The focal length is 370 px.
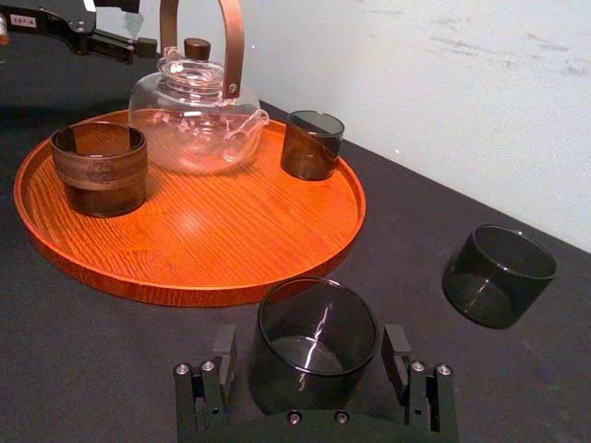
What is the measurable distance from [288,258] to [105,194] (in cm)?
15.7

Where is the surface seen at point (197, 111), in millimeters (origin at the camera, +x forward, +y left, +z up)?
(347, 96, 111)

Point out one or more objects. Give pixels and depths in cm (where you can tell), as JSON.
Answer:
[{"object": "table", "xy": [93, 389], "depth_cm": 19.9}, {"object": "tray", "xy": [213, 222], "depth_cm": 32.8}, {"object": "smoky glass", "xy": [316, 325]}]

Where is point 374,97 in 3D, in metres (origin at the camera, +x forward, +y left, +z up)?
(0.506, -0.107, 0.181)

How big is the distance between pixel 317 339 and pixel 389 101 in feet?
1.249

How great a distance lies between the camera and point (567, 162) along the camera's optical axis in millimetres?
398

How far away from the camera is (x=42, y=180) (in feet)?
1.083

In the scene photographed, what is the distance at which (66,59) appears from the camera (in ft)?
2.013

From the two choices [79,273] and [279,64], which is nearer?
[79,273]

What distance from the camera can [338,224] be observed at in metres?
0.358

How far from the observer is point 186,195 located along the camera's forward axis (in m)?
0.355

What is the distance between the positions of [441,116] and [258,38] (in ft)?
1.064

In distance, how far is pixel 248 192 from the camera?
378 millimetres

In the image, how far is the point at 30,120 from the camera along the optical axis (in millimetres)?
428

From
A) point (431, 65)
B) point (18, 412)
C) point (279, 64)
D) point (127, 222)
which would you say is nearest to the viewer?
point (18, 412)

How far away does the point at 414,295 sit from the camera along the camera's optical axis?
30.3 centimetres

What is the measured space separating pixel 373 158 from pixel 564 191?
229 mm

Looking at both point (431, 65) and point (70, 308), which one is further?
point (431, 65)
